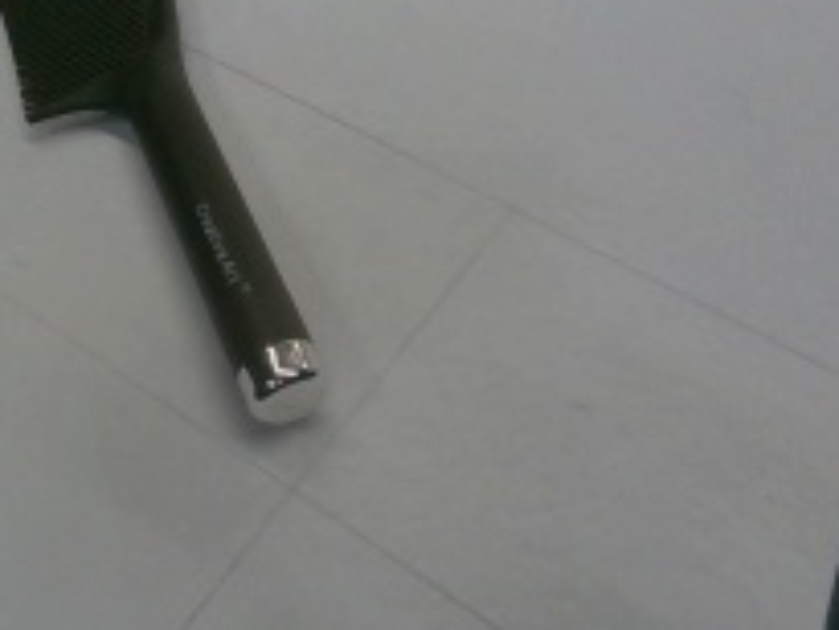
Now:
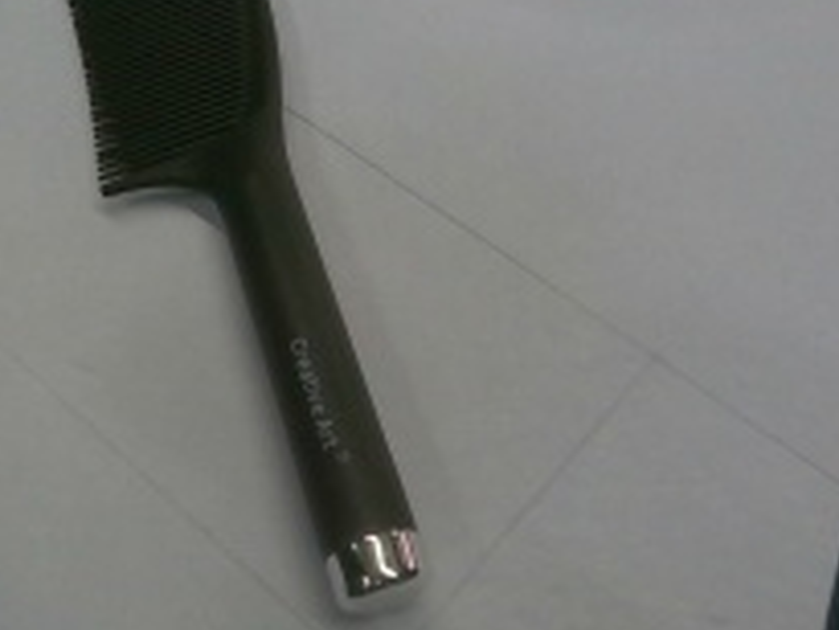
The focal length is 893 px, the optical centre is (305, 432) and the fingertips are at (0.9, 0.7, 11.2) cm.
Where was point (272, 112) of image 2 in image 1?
[170, 41]
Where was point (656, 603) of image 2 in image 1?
[528, 398]
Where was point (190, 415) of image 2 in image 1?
[116, 293]
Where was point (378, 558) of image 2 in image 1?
[276, 362]
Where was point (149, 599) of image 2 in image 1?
[88, 442]
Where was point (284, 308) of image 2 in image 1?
[188, 185]
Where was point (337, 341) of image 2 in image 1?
[237, 211]
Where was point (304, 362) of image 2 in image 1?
[207, 221]
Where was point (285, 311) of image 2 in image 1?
[189, 188]
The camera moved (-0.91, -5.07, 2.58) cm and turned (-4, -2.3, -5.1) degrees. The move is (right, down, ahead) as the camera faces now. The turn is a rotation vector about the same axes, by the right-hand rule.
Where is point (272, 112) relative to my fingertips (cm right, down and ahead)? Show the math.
In image 1: (170, 41)
Lens distortion: small
Corrected for the turn = (170, 41) rotated by (4, 2.3, 5.1) degrees = (242, -43)
Disparity in y = -43 - 112 = -155 px
Pixels from centre = -43 - 432 = -475 px
Depth = (focal length * move down - pixels from centre * move ahead) / disparity = (893 * (-5.07) - (-475) * 2.58) / (-155) = (-4527.51 - (-1225.5)) / (-155) = -3302.01 / (-155) = 21.3 cm
Right of the camera = (x - centre x) * depth / focal length = (272 - 305) * 21.3 / 893 = -0.8 cm
Down from the camera = (y - centre y) * depth / focal length = (112 - 432) * 21.3 / 893 = -7.6 cm
From the fingertips = (right, down, depth) - fingertips = (-0.8, -7.6, 21.3) - (0.9, 0.7, 11.2) = (-1.7, -8.3, 10.1) cm
Between the fingers? no
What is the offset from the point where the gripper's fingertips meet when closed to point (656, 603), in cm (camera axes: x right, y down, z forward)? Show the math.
In image 1: (528, 398)
Lens distortion: small
Corrected for the turn = (528, 398) rotated by (4, 2.3, 5.1) degrees = (573, 357)
Disparity in y = 357 - 603 = -246 px
Pixels from centre = 357 - 432 = -75 px
Depth = (focal length * move down - pixels from centre * move ahead) / disparity = (893 * (-5.07) - (-75) * 2.58) / (-246) = (-4527.51 - (-193.5)) / (-246) = -4334.01 / (-246) = 17.6 cm
Right of the camera = (x - centre x) * depth / focal length = (656 - 305) * 17.6 / 893 = 6.9 cm
Down from the camera = (y - centre y) * depth / focal length = (603 - 432) * 17.6 / 893 = 3.4 cm
From the fingertips = (right, down, depth) - fingertips = (6.9, 3.4, 17.6) - (0.9, 0.7, 11.2) = (6.0, 2.7, 6.4) cm
Between the fingers? no
